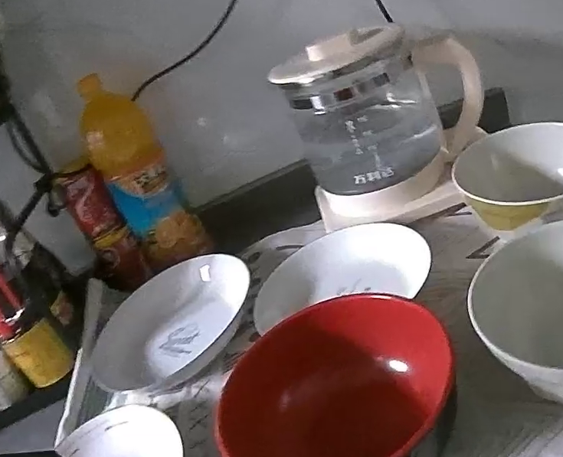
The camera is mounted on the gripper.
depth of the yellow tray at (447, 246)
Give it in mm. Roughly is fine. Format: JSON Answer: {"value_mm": null}
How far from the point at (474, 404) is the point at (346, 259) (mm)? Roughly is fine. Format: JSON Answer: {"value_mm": 231}
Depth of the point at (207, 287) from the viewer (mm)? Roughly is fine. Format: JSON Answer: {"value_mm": 645}
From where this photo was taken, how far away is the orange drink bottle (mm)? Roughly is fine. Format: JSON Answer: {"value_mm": 643}
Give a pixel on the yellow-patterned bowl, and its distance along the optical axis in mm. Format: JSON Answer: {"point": [529, 171], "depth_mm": 532}
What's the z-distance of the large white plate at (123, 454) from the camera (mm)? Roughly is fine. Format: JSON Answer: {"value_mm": 477}
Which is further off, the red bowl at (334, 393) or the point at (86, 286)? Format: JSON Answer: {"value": "point at (86, 286)"}
